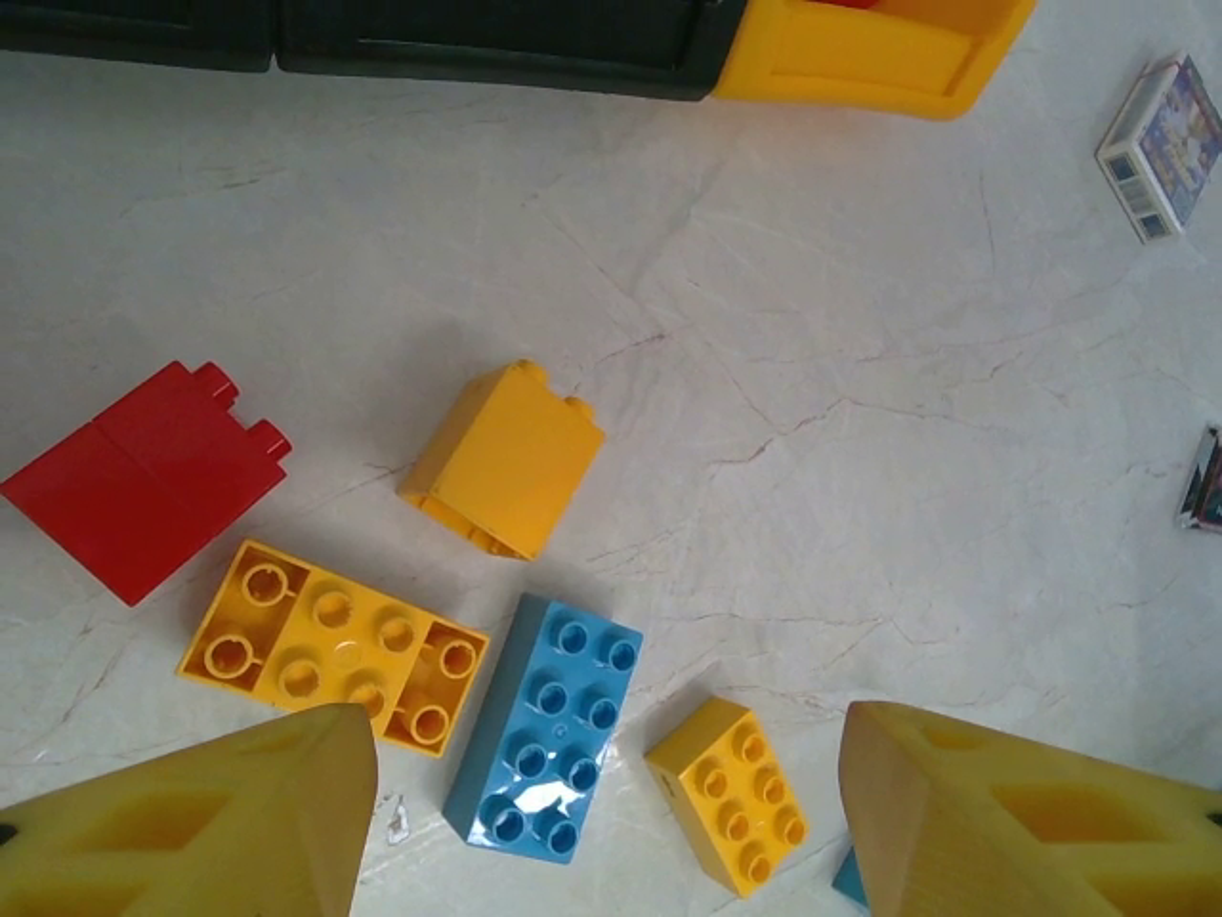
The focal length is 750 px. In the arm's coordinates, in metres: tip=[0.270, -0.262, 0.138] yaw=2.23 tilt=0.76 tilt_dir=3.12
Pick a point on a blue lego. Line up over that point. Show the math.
Blue lego: pixel (520, 797)
Spot straight below the gripper: (393, 650)
Error right in the image ≈ 0.034 m
Error up in the image ≈ -0.039 m
Image right, in the arm's axes = (cos(yaw), sin(yaw)) = (cos(2.23), sin(2.23)) = (-0.612, 0.790)
Image up, in the arm's axes = (-sin(yaw), cos(yaw)) = (-0.790, -0.612)
Move = error right × image right + error up × image up = 0.034 × (-0.612, 0.790) + (-0.039) × (-0.790, -0.612) = (0.010, 0.051) m
Target = tip + move = (0.270, -0.262) + (0.010, 0.051) = (0.280, -0.211) m
Distance to move = √(0.010² + 0.051²) = 0.052 m
Lined up to begin with (within 0.02 m)? 0.052 ≥ 0.02, so no
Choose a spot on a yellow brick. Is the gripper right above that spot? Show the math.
Yellow brick: pixel (718, 774)
Spot straight below the gripper: (393, 650)
Error right in the image ≈ 0.096 m
Error up in the image ≈ -0.043 m
Image right, in the arm's axes = (cos(yaw), sin(yaw)) = (cos(2.23), sin(2.23)) = (-0.612, 0.790)
Image up, in the arm's axes = (-sin(yaw), cos(yaw)) = (-0.790, -0.612)
Move = error right × image right + error up × image up = 0.096 × (-0.612, 0.790) + (-0.043) × (-0.790, -0.612) = (-0.025, 0.102) m
Target = tip + move = (0.270, -0.262) + (-0.025, 0.102) = (0.245, -0.160) m
Distance to move = √((-0.025)² + 0.102²) = 0.105 m
Lined up (within 0.02 m)? 0.105 ≥ 0.02, so no
